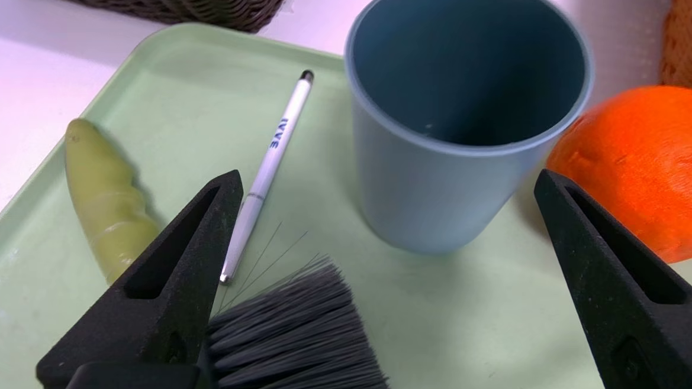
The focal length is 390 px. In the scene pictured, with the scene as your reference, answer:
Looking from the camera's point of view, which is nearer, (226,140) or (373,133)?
(373,133)

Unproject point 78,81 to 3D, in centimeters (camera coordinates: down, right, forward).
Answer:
(-7.7, -18.1, 26.3)

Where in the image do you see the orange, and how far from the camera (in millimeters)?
[653,167], 133 millimeters

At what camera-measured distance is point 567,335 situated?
0.173 meters

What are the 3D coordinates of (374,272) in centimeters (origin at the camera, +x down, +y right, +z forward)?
(3.9, 1.4, 19.1)

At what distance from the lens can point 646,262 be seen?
80 millimetres

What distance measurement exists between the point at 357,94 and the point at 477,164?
0.135 ft

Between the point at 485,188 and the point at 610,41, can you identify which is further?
the point at 610,41

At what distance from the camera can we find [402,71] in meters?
0.167

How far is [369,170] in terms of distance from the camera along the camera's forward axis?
145 mm

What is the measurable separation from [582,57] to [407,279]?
0.119m

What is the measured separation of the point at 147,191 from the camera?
219mm

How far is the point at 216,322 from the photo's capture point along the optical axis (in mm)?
158

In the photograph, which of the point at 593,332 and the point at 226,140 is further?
the point at 226,140

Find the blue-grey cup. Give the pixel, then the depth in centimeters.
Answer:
[469, 185], 12.3 centimeters

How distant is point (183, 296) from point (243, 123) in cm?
17.4

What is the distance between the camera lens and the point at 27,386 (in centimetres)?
17.7

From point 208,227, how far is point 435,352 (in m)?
0.127

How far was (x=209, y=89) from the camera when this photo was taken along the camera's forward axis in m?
0.250
